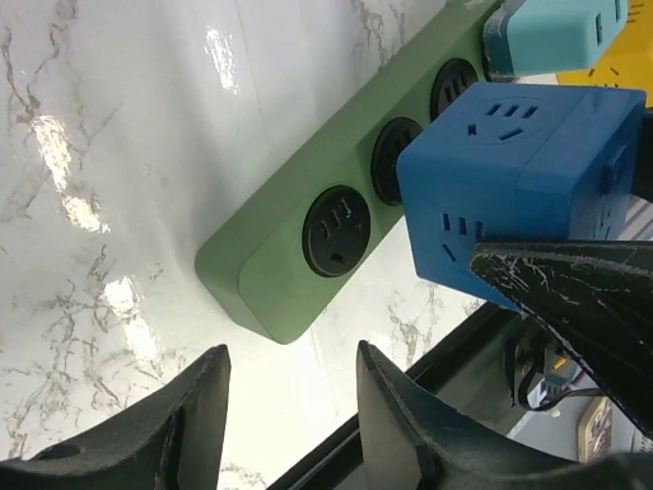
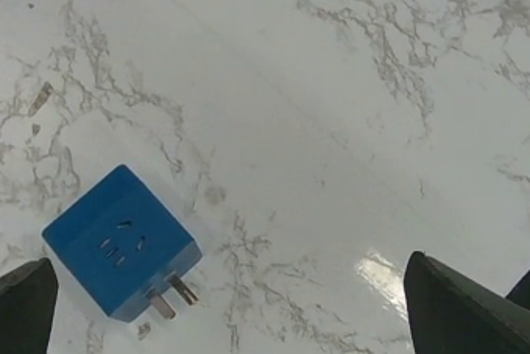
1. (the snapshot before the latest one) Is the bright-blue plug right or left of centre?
right
